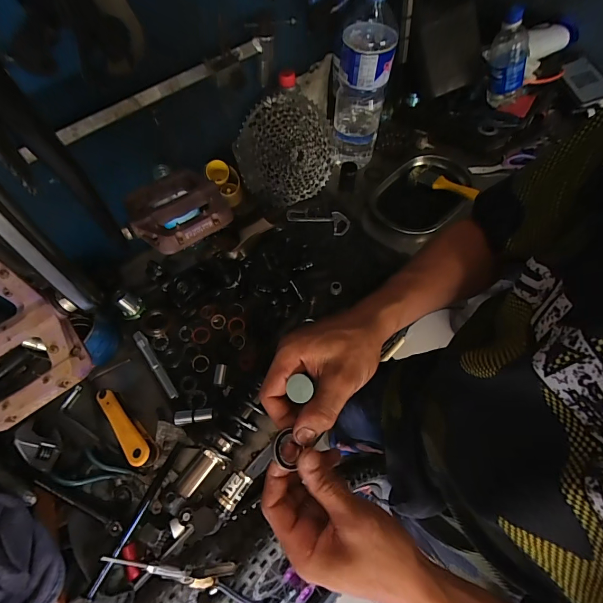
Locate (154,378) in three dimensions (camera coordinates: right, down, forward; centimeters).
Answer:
(-23.2, 12.0, 53.6)

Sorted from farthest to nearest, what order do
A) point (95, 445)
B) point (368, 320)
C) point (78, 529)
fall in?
1. point (95, 445)
2. point (78, 529)
3. point (368, 320)

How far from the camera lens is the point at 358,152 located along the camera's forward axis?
75.1cm

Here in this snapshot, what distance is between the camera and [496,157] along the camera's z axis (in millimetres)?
723

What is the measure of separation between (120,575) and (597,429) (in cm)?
50.8

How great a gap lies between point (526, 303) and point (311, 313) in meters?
0.33

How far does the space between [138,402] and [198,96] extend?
1.562 feet

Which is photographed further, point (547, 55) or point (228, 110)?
point (547, 55)

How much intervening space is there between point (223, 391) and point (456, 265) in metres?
0.38

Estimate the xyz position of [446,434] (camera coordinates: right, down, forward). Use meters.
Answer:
(0.141, 0.130, 0.344)

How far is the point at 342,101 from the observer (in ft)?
2.32

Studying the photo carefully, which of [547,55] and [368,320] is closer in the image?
[368,320]

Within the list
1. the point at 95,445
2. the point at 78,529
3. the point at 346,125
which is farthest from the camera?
the point at 346,125

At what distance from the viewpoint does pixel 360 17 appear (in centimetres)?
56.1

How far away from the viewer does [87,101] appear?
1.344 ft

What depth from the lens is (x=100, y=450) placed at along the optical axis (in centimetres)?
49.8

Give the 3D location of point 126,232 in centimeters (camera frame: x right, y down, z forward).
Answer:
(-17.7, -7.0, 34.1)

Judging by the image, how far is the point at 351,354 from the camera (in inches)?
11.20

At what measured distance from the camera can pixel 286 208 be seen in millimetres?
702

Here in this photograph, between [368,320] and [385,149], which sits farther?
[385,149]

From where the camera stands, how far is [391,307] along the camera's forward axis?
316mm

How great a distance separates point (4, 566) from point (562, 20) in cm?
132.2
